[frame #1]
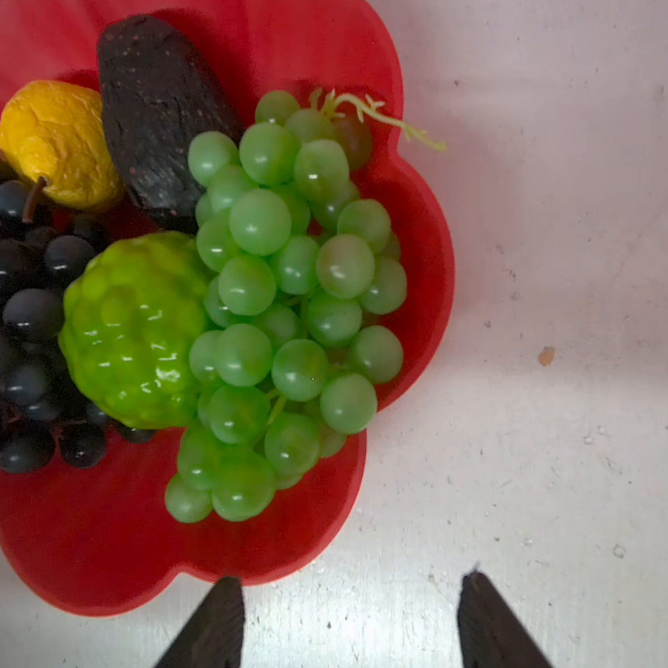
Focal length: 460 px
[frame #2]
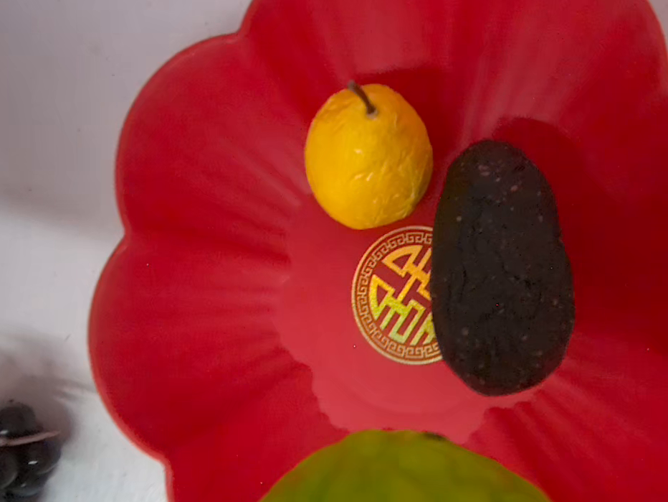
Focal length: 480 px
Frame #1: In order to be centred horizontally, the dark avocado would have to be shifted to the right.
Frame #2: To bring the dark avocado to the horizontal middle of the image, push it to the left.
